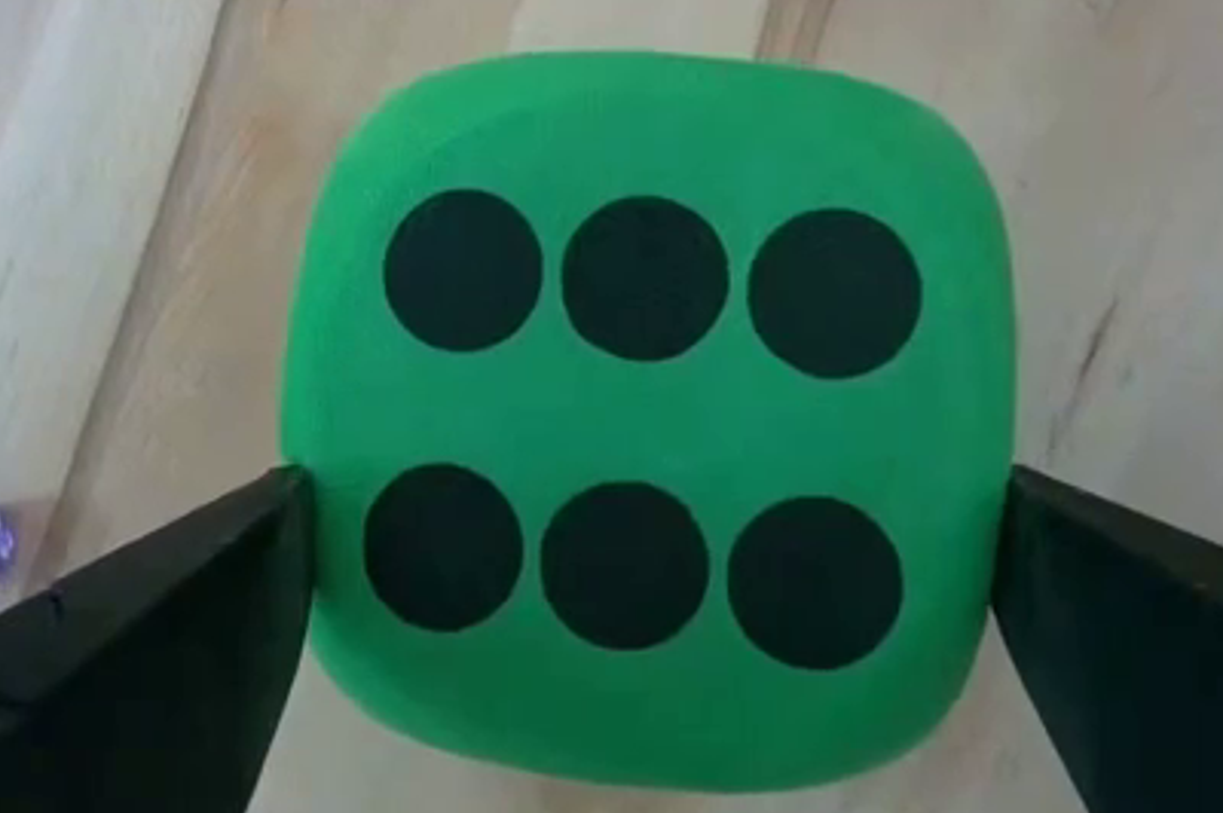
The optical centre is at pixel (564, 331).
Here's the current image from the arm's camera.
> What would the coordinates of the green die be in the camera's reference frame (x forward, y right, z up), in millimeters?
(101, 9, -3)
